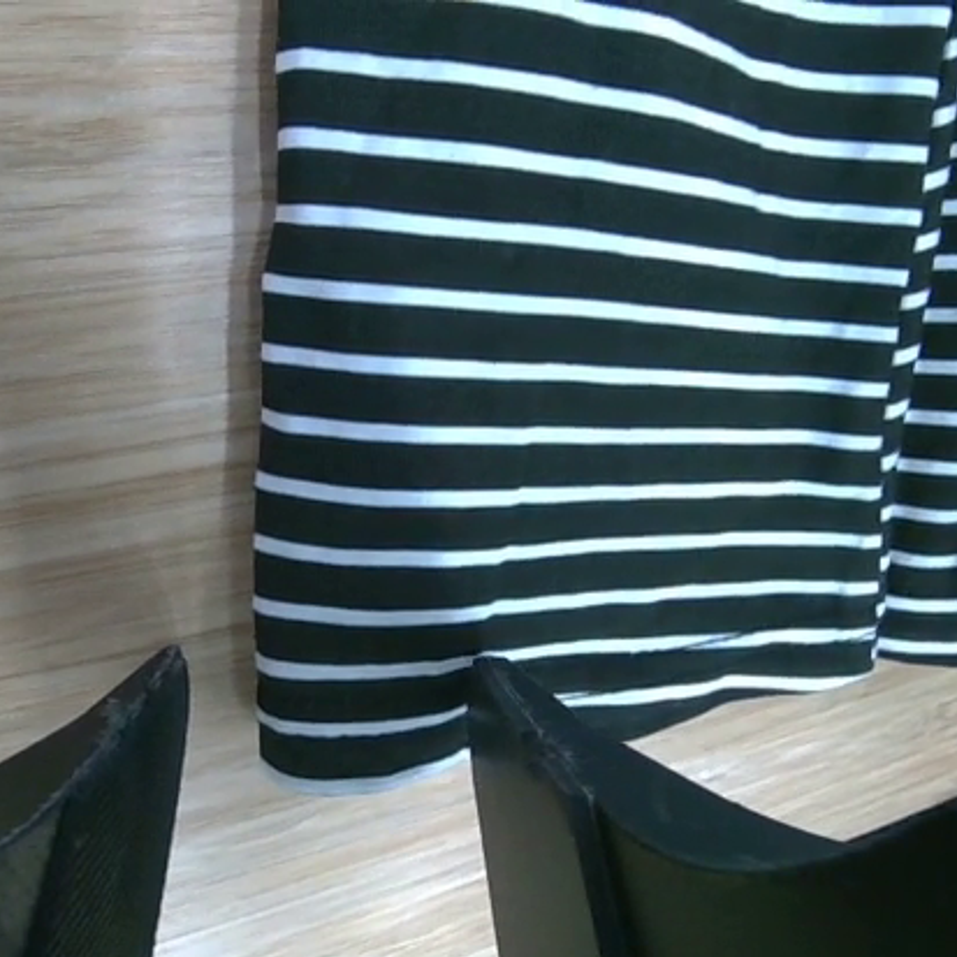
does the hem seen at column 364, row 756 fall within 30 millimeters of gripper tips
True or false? true
